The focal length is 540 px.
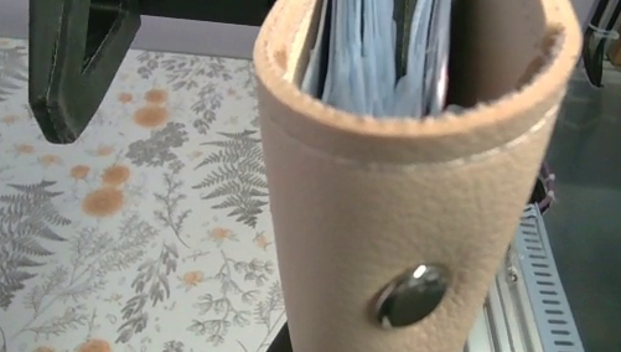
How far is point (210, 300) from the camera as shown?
509mm

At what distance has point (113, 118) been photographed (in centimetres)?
68.1

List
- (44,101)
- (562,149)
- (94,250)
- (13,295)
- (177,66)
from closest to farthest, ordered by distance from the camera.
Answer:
(44,101)
(13,295)
(94,250)
(562,149)
(177,66)

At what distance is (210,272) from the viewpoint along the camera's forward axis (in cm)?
53.0

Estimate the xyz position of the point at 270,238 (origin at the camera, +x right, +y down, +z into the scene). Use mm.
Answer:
(-40, 64, 563)

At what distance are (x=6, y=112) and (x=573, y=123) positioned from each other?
0.744m

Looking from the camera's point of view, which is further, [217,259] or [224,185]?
[224,185]

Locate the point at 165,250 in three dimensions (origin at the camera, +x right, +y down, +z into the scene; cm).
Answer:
(-14.2, 7.3, 54.5)

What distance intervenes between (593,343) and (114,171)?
0.526m

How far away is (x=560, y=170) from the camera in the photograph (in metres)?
0.657

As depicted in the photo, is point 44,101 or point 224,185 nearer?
point 44,101

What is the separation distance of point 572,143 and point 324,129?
74.8 cm

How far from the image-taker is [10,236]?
549mm

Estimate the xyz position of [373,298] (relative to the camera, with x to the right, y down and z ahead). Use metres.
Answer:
(0.005, 0.010, 0.046)

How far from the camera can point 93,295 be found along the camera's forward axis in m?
0.508

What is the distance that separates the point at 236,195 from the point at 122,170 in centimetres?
13.3

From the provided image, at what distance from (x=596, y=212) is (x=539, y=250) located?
0.109 meters

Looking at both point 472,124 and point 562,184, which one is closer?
point 472,124

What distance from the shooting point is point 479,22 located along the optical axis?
0.196ft

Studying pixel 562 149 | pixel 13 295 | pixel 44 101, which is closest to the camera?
pixel 44 101

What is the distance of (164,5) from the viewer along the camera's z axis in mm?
172

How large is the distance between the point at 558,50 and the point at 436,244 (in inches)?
0.73

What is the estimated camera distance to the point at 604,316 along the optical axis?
20.05 inches
